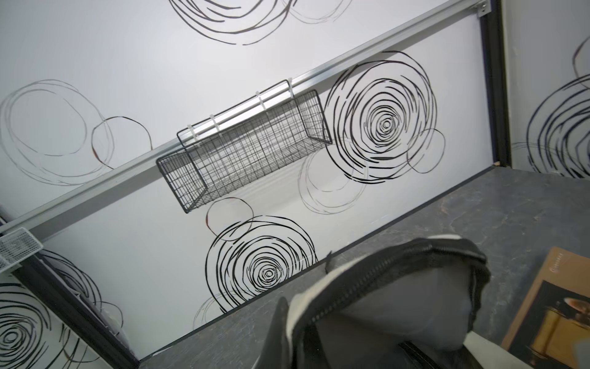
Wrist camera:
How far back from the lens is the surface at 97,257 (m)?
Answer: 0.515
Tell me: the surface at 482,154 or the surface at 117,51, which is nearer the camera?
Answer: surface at 117,51
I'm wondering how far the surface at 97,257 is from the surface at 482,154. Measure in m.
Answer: 1.092
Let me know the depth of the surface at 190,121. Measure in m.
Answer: 0.467
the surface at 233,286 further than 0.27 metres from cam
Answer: yes
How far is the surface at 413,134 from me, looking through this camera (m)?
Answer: 0.575
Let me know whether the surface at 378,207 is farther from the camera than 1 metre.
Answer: no
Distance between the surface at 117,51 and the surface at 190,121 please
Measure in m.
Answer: 0.173
